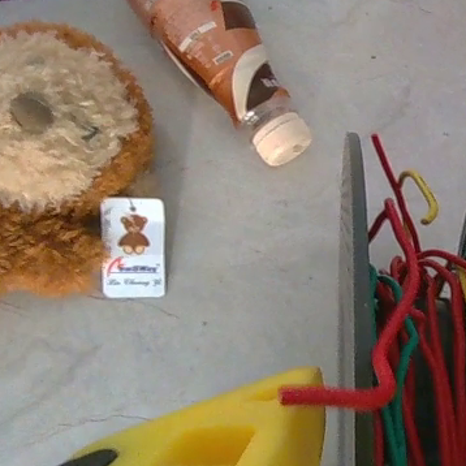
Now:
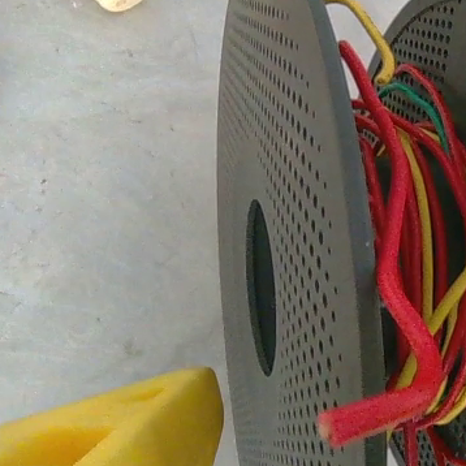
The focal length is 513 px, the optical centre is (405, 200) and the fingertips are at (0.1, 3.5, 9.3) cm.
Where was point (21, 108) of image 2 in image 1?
[196, 256]
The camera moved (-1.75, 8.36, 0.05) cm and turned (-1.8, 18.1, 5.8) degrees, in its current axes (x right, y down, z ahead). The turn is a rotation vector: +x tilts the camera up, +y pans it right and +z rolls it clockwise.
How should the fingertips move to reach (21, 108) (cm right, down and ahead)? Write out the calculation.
Same point in image 1: (196, 256)
Lens distortion: small
Corrected for the turn = (196, 256) rotated by (1.8, -18.1, -5.8) degrees = (-20, 284)
Disparity in y = 284 - 108 = 176 px
Pixels from centre = 284 - 200 = 84 px
Depth = (focal length × move down - pixels from centre × move ahead) / disparity = (513 × 8.36 - 84 × 0.05) / 176 = (4288.68 - 4.2) / 176 = 4284.48 / 176 = 24.3 cm
Right of the camera ≈ -18.4 cm
Down from the camera ≈ -4.4 cm
Offset = (right, down, depth) - fingertips = (-18.4, -4.4, 24.3) - (0.1, 3.5, 9.3) = (-18.5, -7.9, 15.0) cm
Between the fingers? no
